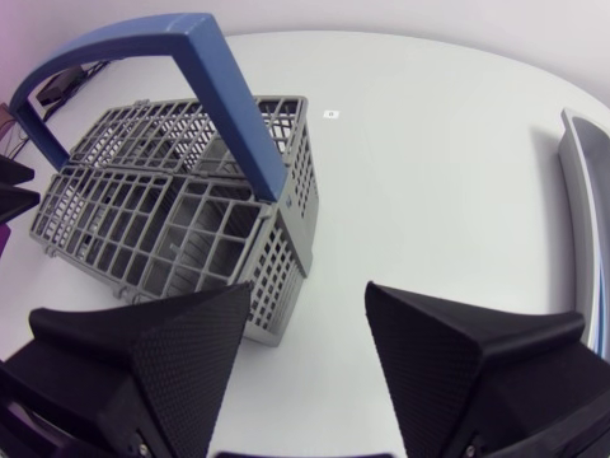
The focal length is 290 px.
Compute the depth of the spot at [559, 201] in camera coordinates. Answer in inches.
9.1 inches.
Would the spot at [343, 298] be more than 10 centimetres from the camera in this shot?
Yep.
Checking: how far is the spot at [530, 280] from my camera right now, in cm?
20.4 centimetres.
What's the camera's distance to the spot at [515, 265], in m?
0.213 metres.
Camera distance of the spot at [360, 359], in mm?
204 millimetres.
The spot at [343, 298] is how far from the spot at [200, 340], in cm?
17.1 centimetres.
